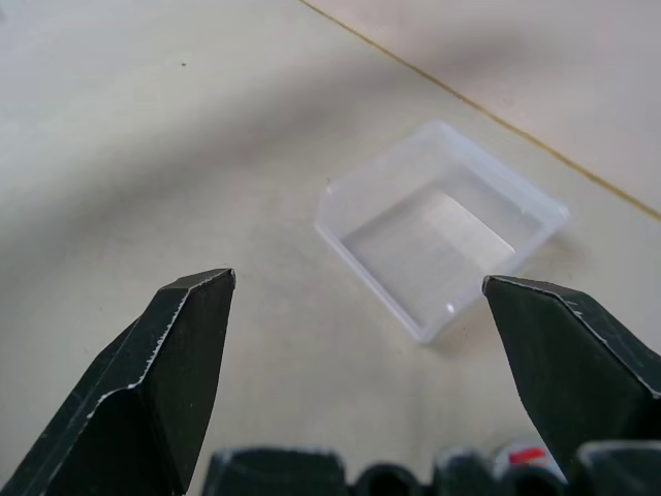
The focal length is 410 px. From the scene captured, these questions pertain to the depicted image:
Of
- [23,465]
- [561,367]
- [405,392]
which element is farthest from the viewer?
[405,392]

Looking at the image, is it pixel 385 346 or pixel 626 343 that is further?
pixel 385 346

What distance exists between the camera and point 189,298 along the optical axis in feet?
0.244

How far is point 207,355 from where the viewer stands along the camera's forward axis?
8.1cm

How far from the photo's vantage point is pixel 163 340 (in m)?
0.064

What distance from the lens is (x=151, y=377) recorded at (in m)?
0.060

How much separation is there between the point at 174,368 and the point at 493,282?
0.075 m

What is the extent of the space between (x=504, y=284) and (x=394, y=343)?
137 mm

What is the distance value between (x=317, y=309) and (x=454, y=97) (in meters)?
0.221

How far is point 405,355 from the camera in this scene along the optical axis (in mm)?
219

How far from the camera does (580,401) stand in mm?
68

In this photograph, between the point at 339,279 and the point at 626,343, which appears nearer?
the point at 626,343

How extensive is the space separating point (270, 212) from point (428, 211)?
0.108 meters

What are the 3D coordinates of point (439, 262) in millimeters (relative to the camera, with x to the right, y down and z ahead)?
(71, 9, 255)

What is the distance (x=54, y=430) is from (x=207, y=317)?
3.3 cm

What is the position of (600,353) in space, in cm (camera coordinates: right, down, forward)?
(4.3, 1.7, 6.4)

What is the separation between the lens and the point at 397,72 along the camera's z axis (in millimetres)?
365

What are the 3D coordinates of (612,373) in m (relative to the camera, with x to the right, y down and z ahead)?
(0.044, 0.019, 0.062)

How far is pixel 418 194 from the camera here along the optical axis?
286 millimetres

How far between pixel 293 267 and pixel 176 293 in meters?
0.184

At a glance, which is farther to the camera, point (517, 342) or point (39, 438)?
point (517, 342)

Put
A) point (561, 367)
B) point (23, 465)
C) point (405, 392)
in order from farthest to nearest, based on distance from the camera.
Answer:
point (405, 392), point (561, 367), point (23, 465)

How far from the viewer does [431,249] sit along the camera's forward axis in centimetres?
26.1
